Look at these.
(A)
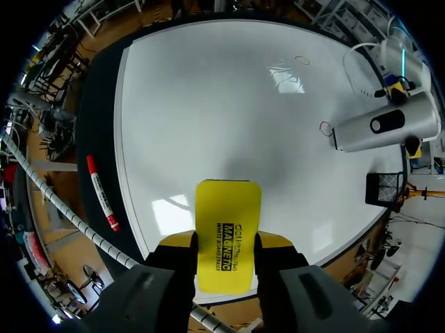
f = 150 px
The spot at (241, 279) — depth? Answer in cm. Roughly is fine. 11
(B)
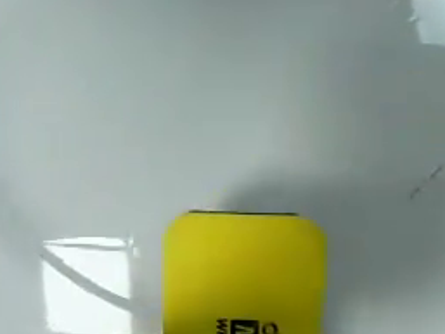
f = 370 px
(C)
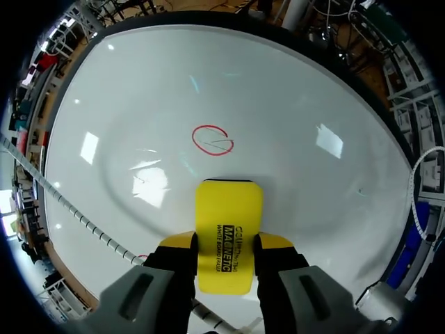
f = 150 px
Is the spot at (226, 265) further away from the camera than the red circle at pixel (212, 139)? no
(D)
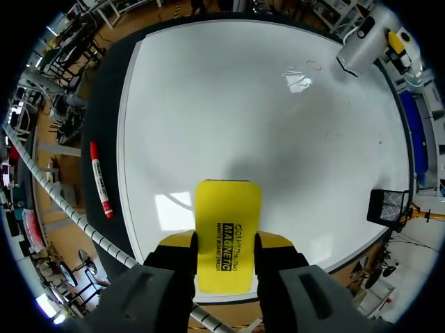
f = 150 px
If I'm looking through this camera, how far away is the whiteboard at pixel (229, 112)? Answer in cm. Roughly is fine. 20
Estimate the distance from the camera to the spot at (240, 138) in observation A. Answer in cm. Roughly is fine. 20
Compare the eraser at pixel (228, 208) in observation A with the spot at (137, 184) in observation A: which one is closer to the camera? eraser at pixel (228, 208) in observation A
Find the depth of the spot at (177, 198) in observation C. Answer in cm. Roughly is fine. 13
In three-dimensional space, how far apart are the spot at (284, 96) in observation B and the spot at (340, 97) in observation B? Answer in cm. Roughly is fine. 3
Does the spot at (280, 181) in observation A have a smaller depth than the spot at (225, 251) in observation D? no
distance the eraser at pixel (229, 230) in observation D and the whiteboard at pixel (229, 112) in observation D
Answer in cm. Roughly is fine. 16
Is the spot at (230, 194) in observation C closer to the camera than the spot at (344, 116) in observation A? yes
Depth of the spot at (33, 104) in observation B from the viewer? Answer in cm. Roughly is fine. 17
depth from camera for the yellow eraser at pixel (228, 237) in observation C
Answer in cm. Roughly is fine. 11
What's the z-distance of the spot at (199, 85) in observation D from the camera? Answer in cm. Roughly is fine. 20
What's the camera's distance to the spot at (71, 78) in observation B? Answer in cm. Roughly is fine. 17
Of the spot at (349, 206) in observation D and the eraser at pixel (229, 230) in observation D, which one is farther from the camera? spot at (349, 206) in observation D
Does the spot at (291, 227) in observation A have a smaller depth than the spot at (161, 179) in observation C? no
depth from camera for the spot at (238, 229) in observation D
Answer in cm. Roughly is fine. 10
